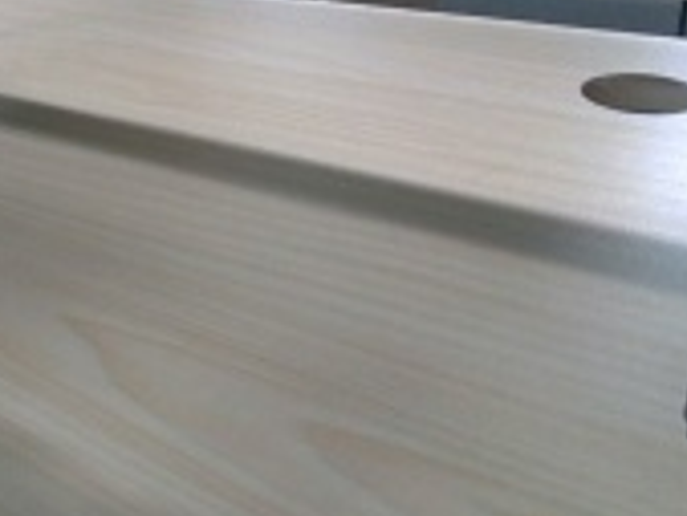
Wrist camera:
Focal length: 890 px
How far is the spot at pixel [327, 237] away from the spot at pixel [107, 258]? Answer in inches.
2.8
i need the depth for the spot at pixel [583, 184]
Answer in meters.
0.333
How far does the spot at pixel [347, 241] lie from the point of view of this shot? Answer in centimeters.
29.4
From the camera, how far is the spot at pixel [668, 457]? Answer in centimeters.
21.4
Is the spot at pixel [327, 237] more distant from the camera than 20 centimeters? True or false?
true
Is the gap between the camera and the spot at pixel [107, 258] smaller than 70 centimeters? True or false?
true
